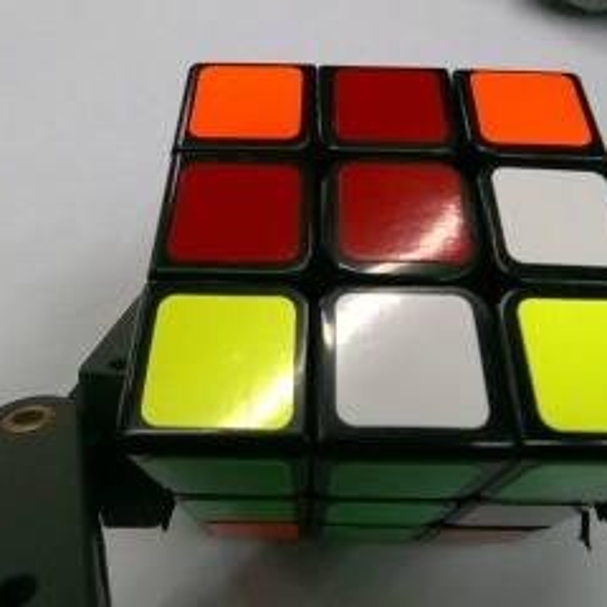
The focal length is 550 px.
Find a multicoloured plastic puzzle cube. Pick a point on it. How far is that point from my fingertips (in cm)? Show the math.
Where the fingertips would meet: at (358, 335), depth ≈ 11.2 cm
Multicoloured plastic puzzle cube: at (408, 383), depth ≈ 6.0 cm
Ahead = object depth − fingertip depth = 6.0 − 11.2 = -5.2 cm
Right of the fingertips ≈ 0.1 cm
Down from the fingertips ≈ 0.2 cm
Distance = √(ahead² + right² + down²) = √((-5.2)² + 0.1² + 0.2²) = 5.2 cm
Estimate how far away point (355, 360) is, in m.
0.062
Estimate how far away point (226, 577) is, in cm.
10.0
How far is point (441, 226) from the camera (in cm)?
7.2
